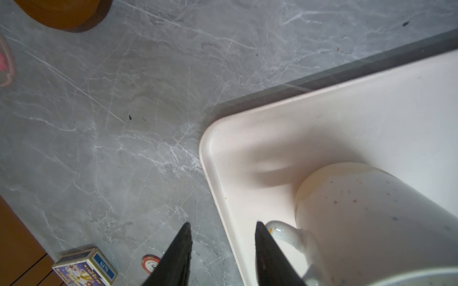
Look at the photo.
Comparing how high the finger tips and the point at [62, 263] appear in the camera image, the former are higher.
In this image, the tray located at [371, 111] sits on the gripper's right.
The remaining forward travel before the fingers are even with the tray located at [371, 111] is 6 cm.
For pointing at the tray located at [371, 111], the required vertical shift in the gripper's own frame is up.
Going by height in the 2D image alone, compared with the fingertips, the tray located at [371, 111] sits higher.
